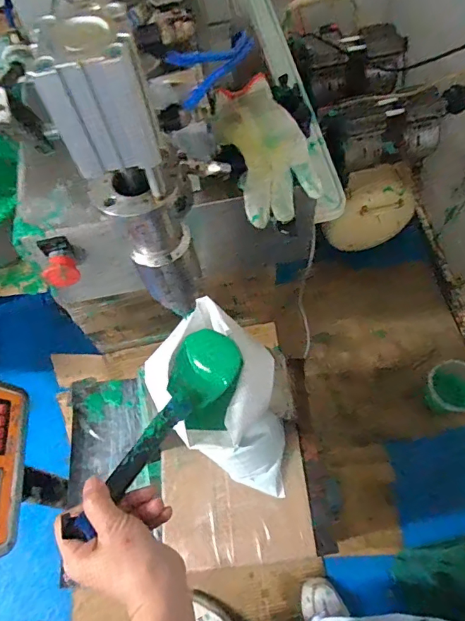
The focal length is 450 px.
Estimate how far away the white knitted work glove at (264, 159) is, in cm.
48.7
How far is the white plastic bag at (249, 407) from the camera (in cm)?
63.5
